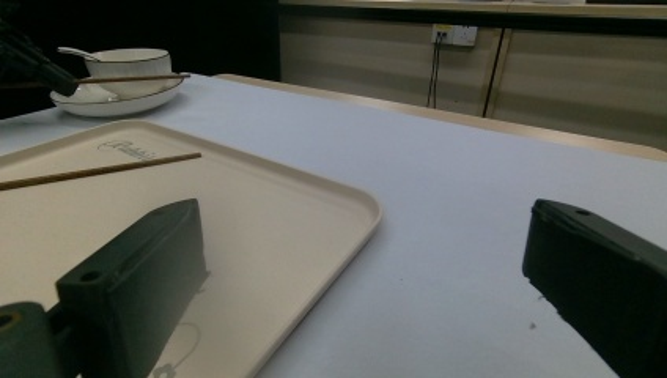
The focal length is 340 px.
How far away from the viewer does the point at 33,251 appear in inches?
9.69

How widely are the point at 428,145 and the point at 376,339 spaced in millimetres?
256

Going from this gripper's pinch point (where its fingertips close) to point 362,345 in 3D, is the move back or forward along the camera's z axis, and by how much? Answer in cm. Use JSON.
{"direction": "forward", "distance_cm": 7.1}

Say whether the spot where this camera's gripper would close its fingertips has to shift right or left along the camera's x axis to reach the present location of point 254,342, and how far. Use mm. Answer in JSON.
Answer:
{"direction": "left", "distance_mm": 51}

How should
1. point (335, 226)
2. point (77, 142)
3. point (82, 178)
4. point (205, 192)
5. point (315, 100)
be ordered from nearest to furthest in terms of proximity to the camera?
point (335, 226), point (205, 192), point (82, 178), point (77, 142), point (315, 100)

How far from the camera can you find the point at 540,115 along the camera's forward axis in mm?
1334

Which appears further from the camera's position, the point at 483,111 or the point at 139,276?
the point at 483,111

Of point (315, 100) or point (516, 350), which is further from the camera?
point (315, 100)

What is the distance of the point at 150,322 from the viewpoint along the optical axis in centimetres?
6.7

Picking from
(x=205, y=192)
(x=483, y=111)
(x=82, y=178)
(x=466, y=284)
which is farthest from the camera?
(x=483, y=111)

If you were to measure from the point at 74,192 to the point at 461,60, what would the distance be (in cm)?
142.0

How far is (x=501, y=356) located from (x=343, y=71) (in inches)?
64.77

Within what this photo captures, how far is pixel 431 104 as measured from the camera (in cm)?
153.3

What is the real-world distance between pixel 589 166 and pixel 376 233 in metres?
0.249

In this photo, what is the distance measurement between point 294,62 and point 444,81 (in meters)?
0.784

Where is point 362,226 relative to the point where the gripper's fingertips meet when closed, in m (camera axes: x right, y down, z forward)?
(0.015, 0.020, 0.154)

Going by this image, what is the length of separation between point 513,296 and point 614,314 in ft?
0.500

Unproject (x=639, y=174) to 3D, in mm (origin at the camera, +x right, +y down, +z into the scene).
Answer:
(301, -16, 332)

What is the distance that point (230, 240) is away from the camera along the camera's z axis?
0.253 meters

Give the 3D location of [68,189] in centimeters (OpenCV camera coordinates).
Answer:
(-24.7, 0.0, 31.7)

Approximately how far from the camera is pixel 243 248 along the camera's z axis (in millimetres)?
246

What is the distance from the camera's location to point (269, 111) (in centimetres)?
48.9

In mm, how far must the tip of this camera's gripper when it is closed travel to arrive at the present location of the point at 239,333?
119

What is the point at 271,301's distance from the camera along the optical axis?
205mm

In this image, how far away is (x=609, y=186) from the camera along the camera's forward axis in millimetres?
313

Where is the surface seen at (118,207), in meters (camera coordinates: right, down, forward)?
(-0.183, 0.015, 0.291)

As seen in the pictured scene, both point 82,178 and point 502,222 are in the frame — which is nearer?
point 502,222
